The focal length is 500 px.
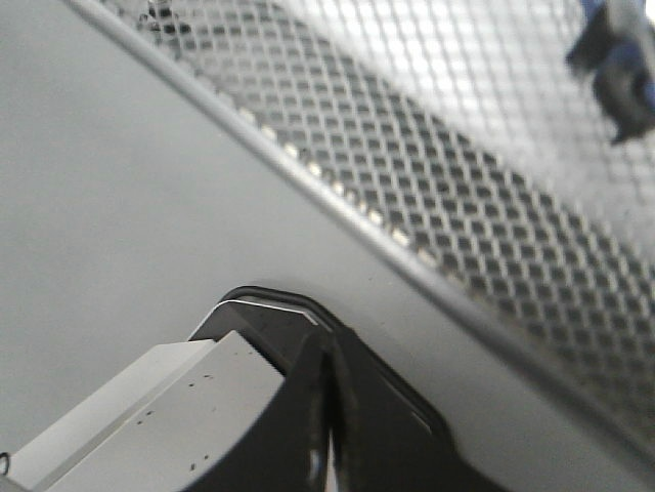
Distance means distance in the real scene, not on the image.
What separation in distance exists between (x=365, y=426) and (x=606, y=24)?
17.8cm

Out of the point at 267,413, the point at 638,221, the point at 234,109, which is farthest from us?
the point at 234,109

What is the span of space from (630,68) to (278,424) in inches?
7.06

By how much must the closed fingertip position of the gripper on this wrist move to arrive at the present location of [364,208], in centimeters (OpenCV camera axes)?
(1.6, -4.4, 11.9)

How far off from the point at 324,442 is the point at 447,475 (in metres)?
0.02

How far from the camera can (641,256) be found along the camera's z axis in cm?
18.2

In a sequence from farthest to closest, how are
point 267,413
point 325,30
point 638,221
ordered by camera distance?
point 325,30, point 638,221, point 267,413

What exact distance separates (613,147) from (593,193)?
0.058 ft

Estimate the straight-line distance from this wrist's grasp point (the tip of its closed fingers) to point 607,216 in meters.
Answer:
0.12

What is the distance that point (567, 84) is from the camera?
187 millimetres

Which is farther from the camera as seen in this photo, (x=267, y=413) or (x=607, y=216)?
(x=607, y=216)

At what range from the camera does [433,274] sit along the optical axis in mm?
231

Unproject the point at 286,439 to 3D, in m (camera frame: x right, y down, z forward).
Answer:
(-0.005, 0.029, 0.072)

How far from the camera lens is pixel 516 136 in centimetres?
19.0

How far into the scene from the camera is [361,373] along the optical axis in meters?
0.09

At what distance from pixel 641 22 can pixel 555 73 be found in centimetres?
3.3

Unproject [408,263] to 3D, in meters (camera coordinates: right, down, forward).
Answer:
(0.040, 0.014, 0.236)

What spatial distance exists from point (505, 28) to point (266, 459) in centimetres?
18.3

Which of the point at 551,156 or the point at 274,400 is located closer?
the point at 274,400

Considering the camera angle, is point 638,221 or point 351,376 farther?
point 638,221

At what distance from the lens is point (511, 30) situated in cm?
19.3

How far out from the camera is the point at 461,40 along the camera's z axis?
197 millimetres

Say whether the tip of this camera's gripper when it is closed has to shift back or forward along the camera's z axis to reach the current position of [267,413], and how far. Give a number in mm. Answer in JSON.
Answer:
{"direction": "back", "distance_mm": 36}

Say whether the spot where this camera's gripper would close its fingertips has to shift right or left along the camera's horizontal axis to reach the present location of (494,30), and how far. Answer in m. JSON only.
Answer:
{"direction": "right", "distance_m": 0.062}

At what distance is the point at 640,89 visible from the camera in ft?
0.59

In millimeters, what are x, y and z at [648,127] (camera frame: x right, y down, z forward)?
(114, -37, 179)

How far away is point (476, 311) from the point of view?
228 millimetres
